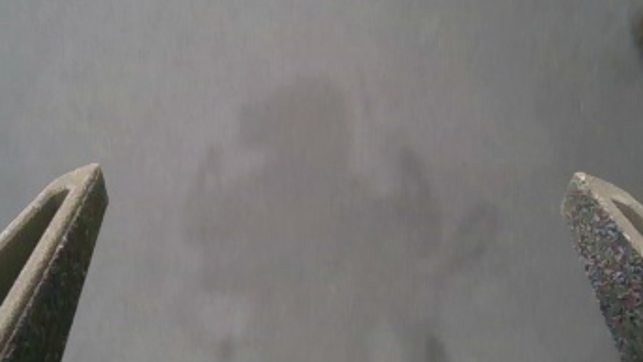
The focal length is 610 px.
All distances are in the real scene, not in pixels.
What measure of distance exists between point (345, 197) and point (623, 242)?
227 millimetres

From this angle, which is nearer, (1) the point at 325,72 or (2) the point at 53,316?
(2) the point at 53,316

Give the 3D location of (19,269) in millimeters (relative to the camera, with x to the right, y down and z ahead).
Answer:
(-48, 14, 93)

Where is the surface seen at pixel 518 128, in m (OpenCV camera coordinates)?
(0.107, -0.028, 0.341)

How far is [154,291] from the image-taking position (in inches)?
12.41

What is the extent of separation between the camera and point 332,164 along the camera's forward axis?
0.336 metres

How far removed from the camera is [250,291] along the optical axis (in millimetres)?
315

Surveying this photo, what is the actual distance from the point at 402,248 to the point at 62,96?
0.214 m

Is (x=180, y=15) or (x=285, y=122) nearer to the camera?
(x=285, y=122)

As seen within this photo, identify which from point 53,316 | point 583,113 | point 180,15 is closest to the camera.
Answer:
point 53,316

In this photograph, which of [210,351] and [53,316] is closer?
[53,316]

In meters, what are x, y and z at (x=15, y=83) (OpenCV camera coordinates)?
(-0.182, -0.058, 0.353)

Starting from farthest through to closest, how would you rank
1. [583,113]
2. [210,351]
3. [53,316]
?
[583,113] > [210,351] > [53,316]

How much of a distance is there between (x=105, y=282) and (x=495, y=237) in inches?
8.16

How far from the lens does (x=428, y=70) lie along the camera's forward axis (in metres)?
0.353

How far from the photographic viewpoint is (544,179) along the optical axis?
1.088 ft

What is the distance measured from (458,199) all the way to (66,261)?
258 millimetres

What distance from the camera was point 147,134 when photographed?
1.125 feet

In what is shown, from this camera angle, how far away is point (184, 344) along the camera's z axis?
30.7cm

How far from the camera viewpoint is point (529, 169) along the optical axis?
333 millimetres

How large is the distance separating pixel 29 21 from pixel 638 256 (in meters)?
0.368

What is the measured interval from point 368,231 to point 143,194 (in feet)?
0.410

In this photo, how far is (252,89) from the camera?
35.1 centimetres
